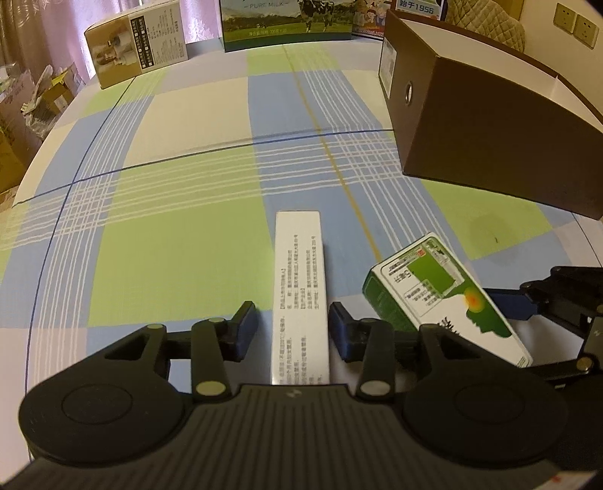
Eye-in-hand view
<question>how far away is the plaid tablecloth located at (170, 245) from the camera in this shot
In cm, please. Round it. Don't use digits.</question>
<answer>twenty centimetres</answer>
<question>Tell me by how much pixel (97, 167) is farther from the camera than pixel (433, 289). In cm, please. Round it. Don't use digits.</question>
<answer>eleven centimetres</answer>
<question>distance camera the narrow white box located at (300, 298)
In cm, please. Round it. Don't use digits.</question>
<answer>thirteen centimetres</answer>
<question>Pixel (266, 75) — depth in cm? Round it. Don't use digits.</question>
<answer>thirty-seven centimetres</answer>
